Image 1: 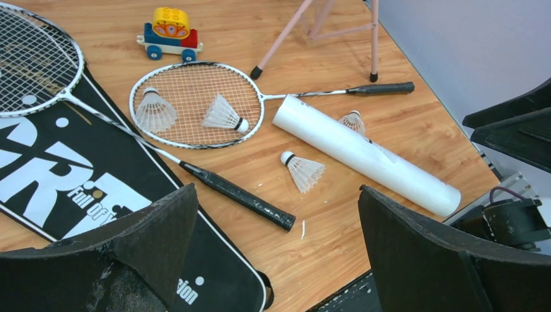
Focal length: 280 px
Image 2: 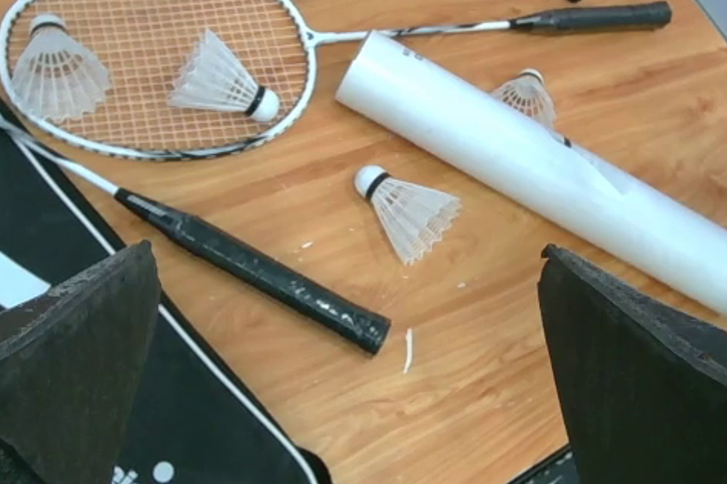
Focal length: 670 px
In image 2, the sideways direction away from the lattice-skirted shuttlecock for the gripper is right.
